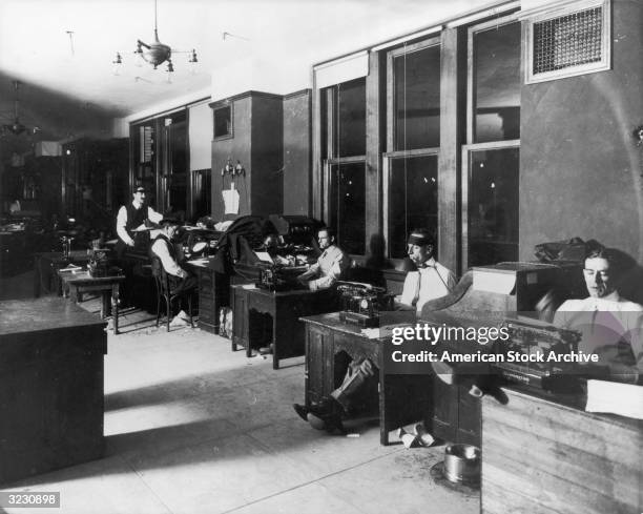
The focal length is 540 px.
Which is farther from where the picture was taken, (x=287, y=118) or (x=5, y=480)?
(x=287, y=118)

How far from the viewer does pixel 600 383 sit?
6.77 ft

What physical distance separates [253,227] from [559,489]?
16.1ft

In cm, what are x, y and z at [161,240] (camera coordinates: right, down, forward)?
(-202, -21, 682)

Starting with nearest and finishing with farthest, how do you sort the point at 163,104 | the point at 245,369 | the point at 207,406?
the point at 207,406, the point at 245,369, the point at 163,104

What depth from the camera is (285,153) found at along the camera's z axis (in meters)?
7.62

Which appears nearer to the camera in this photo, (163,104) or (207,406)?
(207,406)

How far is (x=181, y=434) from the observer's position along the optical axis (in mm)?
3699

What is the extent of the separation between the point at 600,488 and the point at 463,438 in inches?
52.9

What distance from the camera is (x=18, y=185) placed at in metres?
14.8

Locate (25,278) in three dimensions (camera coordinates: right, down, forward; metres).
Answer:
(-6.55, 0.47, 11.98)

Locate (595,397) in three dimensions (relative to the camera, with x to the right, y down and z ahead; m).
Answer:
(1.05, 0.54, 2.08)

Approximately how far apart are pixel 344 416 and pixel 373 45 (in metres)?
4.20

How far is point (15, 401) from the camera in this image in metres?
2.98

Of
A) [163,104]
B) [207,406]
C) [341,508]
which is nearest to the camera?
[341,508]

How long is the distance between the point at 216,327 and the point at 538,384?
4.78 meters

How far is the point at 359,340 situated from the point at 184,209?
749 cm

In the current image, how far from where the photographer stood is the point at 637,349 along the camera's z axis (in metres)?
2.70

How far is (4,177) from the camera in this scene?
47.8ft

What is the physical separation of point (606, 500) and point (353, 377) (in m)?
1.87

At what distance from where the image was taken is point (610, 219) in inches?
155

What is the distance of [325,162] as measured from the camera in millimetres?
7004

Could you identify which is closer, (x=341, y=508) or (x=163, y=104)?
(x=341, y=508)
